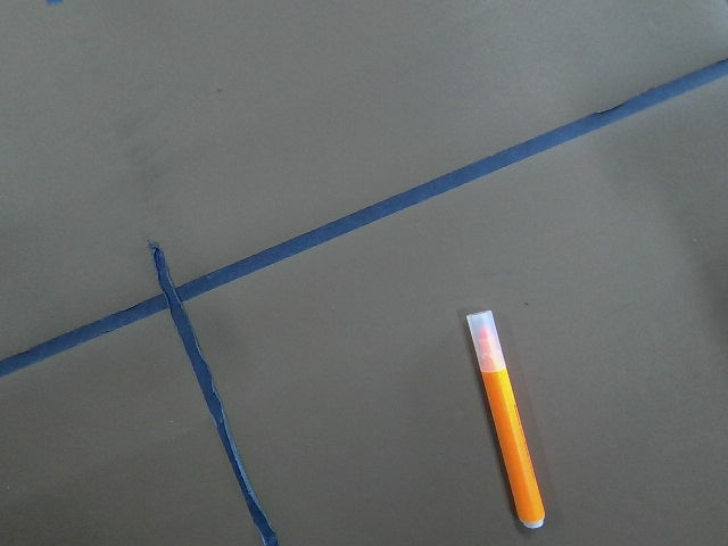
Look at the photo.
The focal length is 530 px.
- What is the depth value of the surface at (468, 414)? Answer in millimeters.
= 331
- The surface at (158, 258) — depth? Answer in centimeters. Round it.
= 34
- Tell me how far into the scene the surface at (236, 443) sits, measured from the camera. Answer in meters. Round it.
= 0.33
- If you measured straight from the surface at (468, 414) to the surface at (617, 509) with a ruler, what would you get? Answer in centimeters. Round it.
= 11
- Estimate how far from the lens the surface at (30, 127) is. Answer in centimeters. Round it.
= 34
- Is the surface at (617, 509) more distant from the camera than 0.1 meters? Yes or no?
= yes
